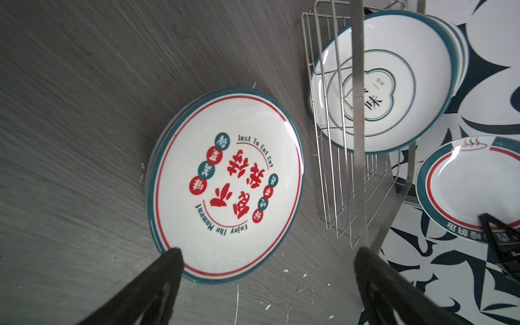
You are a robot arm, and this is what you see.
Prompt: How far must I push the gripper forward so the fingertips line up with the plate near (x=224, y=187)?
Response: 4.3 inches more.

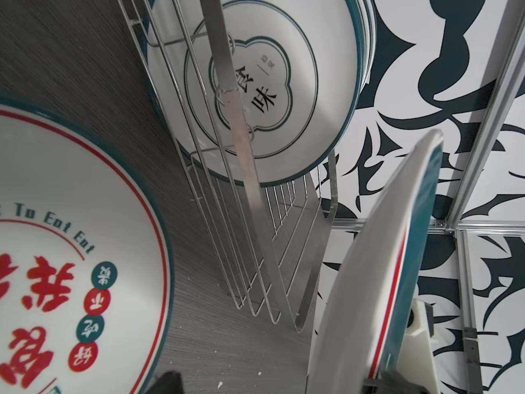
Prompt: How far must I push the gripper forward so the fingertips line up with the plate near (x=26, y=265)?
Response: 2.6 inches more.

